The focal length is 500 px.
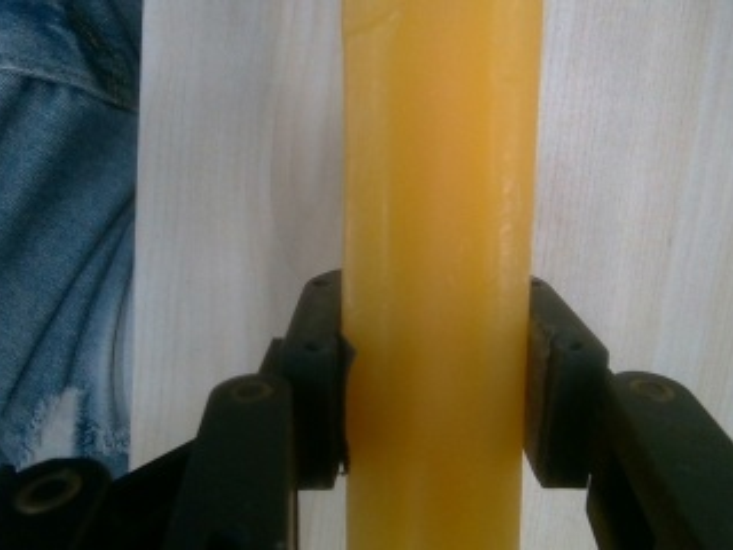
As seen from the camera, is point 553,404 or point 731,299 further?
point 731,299

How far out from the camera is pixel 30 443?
241 mm

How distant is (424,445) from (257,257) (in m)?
0.127

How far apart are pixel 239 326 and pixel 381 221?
135 mm

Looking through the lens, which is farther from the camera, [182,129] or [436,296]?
[182,129]

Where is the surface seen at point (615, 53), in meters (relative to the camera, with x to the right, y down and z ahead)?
(0.082, -0.073, 0.161)

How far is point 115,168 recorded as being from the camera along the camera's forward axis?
220 mm

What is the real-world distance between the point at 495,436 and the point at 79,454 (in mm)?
246

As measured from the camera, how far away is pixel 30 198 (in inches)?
8.18

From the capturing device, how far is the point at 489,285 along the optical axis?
0.215 feet

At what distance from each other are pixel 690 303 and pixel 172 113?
0.195 metres

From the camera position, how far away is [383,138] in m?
0.064

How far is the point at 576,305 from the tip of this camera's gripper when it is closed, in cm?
9.2

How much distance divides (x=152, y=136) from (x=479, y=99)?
147 mm

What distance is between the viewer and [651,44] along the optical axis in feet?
0.525

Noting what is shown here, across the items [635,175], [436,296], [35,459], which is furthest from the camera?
[35,459]

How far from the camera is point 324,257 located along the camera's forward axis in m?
0.181

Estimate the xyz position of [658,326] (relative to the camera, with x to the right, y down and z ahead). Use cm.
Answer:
(10.6, 1.9, 17.7)

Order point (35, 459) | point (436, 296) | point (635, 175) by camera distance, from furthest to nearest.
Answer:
point (35, 459)
point (635, 175)
point (436, 296)

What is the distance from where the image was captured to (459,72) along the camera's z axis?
0.060 m

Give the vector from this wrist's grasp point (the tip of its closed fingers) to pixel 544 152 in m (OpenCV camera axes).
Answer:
(0.049, -0.048, 0.057)

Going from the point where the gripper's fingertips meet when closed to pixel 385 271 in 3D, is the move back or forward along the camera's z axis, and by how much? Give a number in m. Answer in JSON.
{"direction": "back", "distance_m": 0.046}

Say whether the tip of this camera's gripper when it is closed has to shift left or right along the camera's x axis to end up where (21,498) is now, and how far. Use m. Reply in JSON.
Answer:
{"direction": "left", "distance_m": 0.048}

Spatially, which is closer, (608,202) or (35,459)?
(608,202)

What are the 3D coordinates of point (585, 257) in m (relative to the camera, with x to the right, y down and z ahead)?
(0.077, -0.006, 0.174)

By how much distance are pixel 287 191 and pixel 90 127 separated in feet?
0.309

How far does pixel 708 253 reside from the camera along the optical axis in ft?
0.561
